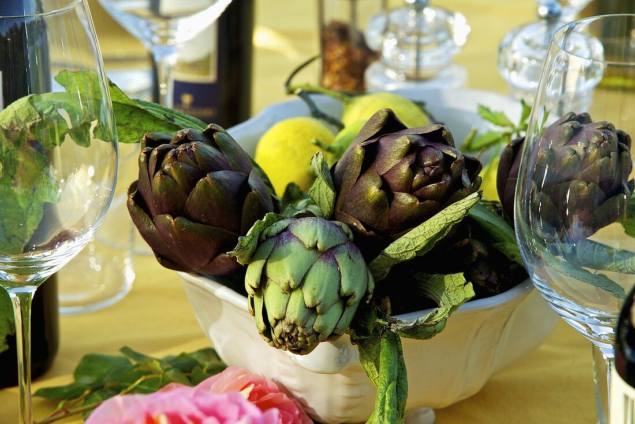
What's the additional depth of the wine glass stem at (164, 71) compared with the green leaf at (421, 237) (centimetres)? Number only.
42.5
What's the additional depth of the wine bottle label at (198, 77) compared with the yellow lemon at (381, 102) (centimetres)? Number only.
37.3
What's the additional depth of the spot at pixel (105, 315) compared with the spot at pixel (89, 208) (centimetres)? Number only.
22.4
